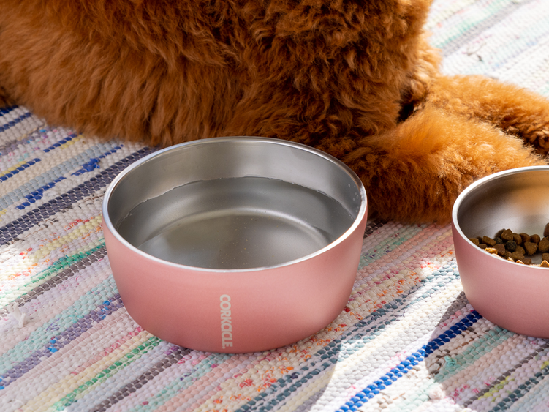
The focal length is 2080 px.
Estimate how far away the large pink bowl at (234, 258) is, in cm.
170.1
